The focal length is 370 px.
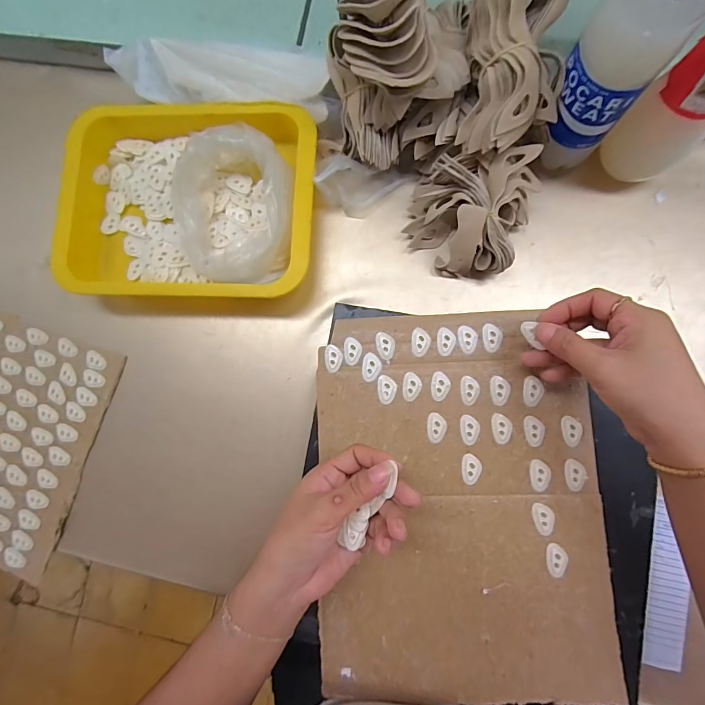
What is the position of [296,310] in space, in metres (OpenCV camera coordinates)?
(-0.059, -0.044, 0.385)

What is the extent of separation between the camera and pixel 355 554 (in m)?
0.286

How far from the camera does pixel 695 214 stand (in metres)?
0.360

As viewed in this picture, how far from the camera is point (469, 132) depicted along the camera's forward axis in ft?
1.045

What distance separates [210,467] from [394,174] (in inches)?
14.07

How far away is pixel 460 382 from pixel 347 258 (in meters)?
0.170

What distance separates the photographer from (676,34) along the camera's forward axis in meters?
0.237

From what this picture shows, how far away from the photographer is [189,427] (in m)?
0.378

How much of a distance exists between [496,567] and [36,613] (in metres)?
1.420

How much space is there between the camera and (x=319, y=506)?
260 millimetres

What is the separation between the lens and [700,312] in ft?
1.136

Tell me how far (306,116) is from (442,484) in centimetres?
36.9

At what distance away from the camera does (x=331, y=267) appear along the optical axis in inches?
15.13

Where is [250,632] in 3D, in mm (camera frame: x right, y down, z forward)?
(-71, 196, 258)

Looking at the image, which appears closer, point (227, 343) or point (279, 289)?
point (279, 289)

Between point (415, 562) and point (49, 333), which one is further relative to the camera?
point (49, 333)

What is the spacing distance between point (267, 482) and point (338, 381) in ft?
0.403

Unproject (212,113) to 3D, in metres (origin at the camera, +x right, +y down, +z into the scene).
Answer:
(-0.140, -0.239, 0.368)

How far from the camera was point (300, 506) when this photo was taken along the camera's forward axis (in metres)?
0.267

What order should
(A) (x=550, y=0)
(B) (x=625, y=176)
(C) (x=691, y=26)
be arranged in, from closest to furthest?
(C) (x=691, y=26) < (A) (x=550, y=0) < (B) (x=625, y=176)

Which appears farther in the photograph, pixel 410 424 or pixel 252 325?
pixel 252 325

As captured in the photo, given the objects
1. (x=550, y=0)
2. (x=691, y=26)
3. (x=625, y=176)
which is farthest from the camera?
(x=625, y=176)

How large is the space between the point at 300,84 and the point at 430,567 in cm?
46.9
